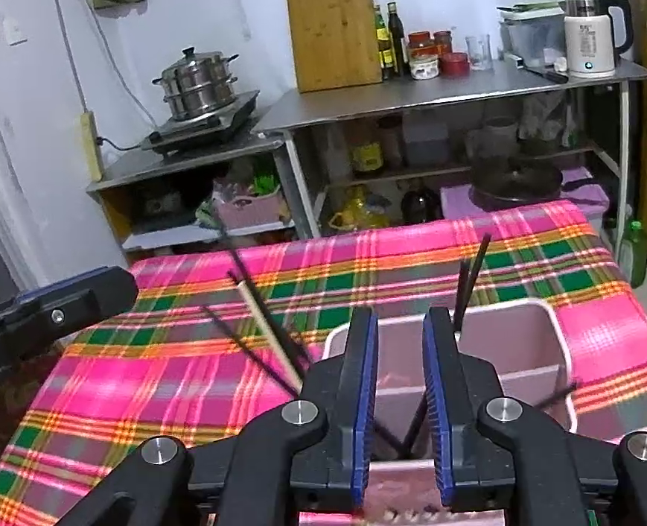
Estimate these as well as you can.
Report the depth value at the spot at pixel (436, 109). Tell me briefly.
Maybe 4.9 ft.
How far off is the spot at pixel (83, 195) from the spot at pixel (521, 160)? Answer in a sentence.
They're about 4.9 ft apart.
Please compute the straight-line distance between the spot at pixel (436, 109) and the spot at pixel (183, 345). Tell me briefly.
Close to 4.2 ft.
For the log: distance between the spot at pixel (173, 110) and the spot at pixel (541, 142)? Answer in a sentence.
It's about 4.2 ft.
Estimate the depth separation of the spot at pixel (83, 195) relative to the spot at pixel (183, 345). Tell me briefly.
Looks like 2.8 ft.
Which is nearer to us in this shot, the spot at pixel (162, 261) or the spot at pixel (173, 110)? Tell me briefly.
The spot at pixel (162, 261), I think.
